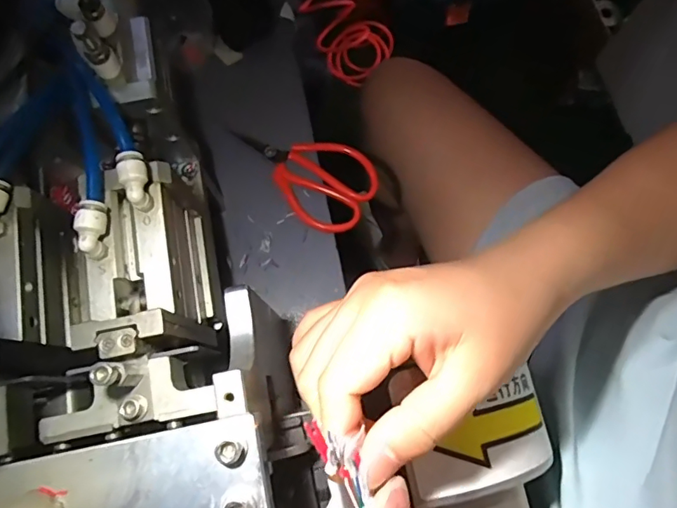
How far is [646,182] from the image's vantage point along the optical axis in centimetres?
27.1

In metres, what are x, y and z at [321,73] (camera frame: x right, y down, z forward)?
(-0.037, -0.377, 1.066)

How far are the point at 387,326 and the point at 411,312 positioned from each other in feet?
0.034

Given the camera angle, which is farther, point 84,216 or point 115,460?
point 84,216

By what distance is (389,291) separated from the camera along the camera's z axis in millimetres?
194

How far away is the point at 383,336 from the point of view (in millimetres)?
190

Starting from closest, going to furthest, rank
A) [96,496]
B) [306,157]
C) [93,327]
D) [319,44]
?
1. [96,496]
2. [93,327]
3. [306,157]
4. [319,44]

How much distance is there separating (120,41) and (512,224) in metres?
0.349

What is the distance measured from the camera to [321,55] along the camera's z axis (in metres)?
1.040

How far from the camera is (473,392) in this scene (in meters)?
0.190

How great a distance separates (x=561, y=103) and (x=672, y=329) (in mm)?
1042

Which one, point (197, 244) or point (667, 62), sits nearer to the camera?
point (197, 244)

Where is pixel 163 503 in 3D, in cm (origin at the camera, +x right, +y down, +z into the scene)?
(-6.0, 8.6, 17.6)

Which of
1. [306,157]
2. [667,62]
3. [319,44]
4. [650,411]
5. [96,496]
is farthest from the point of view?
[319,44]

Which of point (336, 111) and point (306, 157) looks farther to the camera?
point (336, 111)

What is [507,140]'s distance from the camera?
562 mm

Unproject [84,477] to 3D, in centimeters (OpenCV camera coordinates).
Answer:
(-8.9, 7.8, 17.8)

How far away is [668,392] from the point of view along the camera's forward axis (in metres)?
0.279

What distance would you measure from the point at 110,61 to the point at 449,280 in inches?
8.14

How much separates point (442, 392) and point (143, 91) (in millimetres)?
220

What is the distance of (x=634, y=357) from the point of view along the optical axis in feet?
0.974

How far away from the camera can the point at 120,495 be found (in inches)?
6.96

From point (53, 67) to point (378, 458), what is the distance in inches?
11.81
